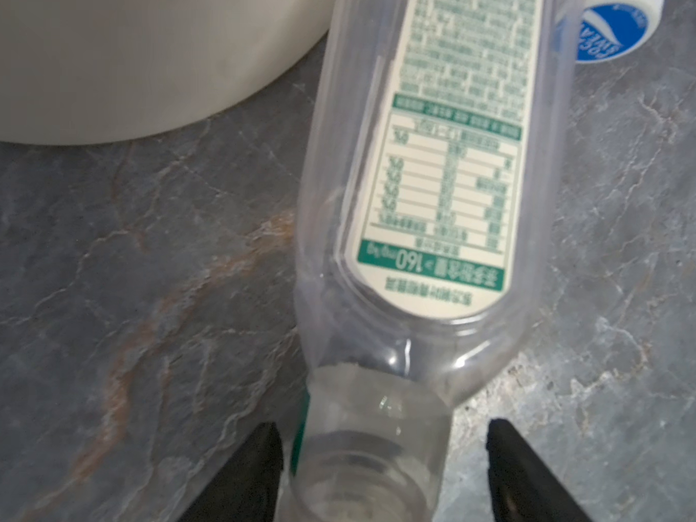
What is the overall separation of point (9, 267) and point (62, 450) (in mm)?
56

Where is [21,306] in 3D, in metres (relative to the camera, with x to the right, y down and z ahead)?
(-0.101, 0.013, 0.118)

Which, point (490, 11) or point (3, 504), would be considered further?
point (3, 504)

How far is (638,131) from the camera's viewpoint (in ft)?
0.427

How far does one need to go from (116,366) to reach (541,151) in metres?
0.135

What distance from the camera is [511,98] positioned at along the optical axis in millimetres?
65

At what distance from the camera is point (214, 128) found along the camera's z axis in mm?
120

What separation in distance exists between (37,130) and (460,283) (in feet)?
0.416

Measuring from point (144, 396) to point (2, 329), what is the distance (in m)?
0.046

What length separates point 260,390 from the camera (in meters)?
0.121

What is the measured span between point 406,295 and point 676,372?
145 mm

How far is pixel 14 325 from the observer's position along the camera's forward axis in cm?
11.7

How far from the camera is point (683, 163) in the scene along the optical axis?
0.431ft

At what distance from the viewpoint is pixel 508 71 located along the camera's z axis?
65mm

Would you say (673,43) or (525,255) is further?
(673,43)

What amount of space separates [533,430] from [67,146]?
186 millimetres

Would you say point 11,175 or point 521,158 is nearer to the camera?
point 521,158

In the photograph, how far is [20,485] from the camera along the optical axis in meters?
0.118

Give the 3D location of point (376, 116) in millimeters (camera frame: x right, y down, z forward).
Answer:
(6, -26, 65)

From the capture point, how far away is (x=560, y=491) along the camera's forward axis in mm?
66

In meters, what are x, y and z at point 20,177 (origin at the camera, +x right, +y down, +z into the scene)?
(-0.102, -0.025, 0.117)
